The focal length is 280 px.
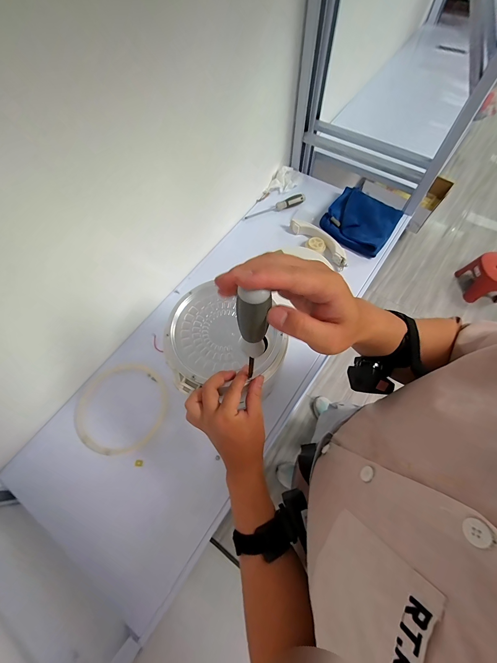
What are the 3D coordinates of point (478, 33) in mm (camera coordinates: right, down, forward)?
(430, -556, 516)

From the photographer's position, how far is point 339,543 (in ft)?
0.85

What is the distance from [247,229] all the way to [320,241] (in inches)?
8.66

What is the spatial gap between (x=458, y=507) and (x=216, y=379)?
28.7 cm

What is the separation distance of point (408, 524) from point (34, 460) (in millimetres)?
648

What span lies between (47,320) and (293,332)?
0.61m

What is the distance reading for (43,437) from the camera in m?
0.56

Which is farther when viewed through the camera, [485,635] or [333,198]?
[333,198]

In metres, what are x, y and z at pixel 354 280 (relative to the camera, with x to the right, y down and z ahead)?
(0.301, -0.144, 0.779)

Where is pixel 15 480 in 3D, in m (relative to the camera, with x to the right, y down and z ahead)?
(-0.448, 0.285, 0.530)

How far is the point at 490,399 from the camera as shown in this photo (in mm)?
230

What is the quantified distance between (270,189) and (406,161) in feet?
1.26

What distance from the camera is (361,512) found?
10.02 inches

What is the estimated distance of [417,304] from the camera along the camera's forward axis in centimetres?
193.2

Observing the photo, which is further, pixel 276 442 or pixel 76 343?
pixel 276 442

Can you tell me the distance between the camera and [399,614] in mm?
177

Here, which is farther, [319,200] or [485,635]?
[319,200]

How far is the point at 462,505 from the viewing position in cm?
18.1

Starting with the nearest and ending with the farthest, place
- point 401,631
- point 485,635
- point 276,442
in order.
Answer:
point 485,635, point 401,631, point 276,442

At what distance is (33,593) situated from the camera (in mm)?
411

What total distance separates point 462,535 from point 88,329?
734 mm

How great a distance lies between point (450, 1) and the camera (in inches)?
55.29

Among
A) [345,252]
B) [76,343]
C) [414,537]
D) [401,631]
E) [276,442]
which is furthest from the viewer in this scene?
[276,442]
